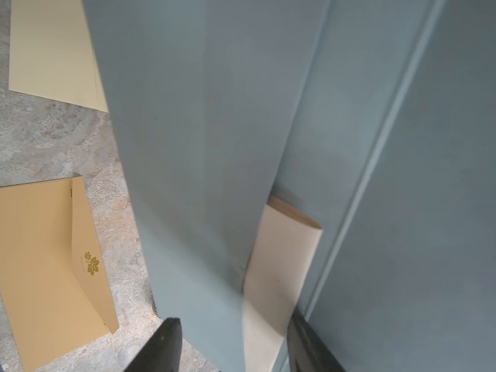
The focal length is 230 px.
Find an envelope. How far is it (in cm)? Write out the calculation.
Position in the image: (34, 218)
Opposite edges: (25, 184), (74, 348)
Apparent size = √((74 − 25)² + (348 − 184)²) = 171 px
Physical size ≈ 21.6 cm
Depth = focal length × physical size ÷ apparent size = 230 × 21.6 ÷ 171 = 29.1 cm
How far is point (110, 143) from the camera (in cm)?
33.4
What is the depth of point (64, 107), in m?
0.302
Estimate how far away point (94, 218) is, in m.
0.324
